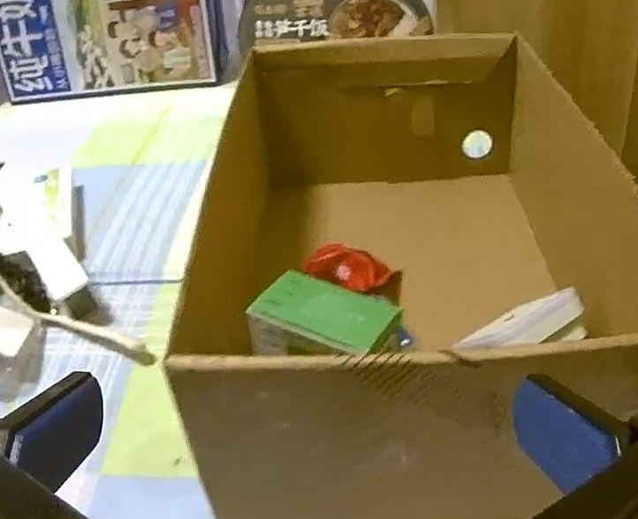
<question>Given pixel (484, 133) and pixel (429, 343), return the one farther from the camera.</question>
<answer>pixel (484, 133)</answer>
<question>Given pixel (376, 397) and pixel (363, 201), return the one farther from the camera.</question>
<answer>pixel (363, 201)</answer>
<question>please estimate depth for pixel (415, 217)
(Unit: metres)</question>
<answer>0.519m</answer>
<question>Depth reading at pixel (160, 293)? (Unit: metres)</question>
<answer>0.469m</answer>
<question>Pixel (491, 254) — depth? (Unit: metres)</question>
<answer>0.478m</answer>
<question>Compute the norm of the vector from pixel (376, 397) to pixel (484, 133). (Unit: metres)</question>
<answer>0.359m</answer>
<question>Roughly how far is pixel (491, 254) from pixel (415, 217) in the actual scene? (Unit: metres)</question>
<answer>0.072m</answer>
